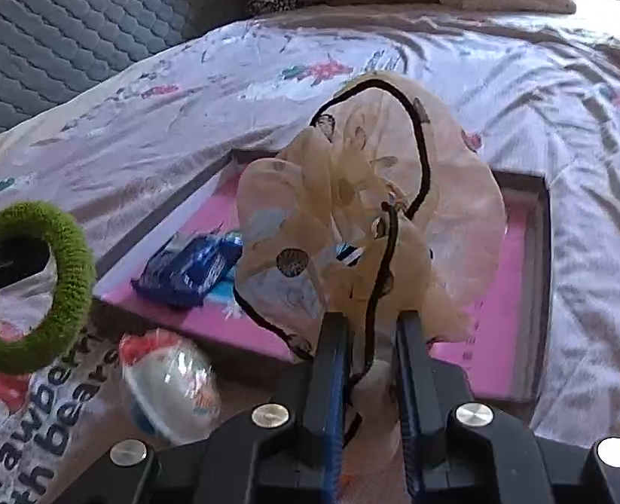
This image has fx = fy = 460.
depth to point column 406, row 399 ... 0.082 metres.
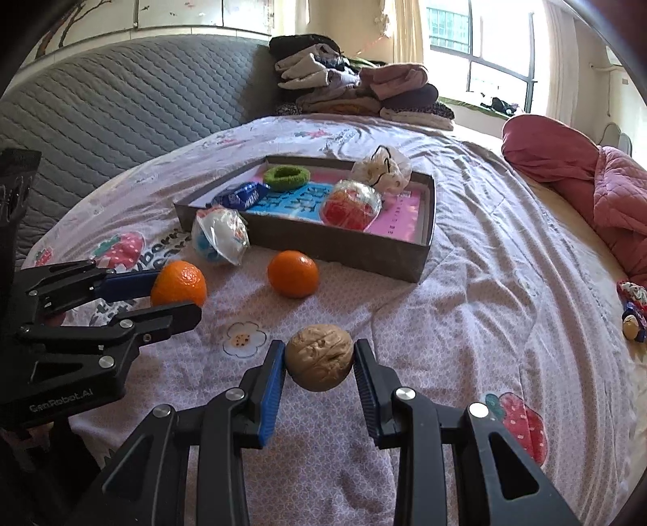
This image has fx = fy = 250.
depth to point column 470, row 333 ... 0.158 metres.
